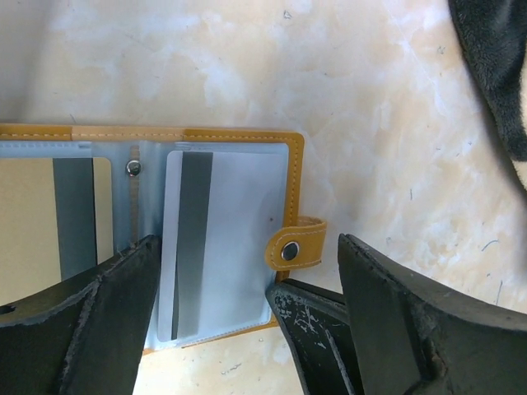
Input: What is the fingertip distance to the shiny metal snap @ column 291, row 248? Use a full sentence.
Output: From the fingertips, the distance to the shiny metal snap @ column 291, row 248 comes to 2.8 cm.
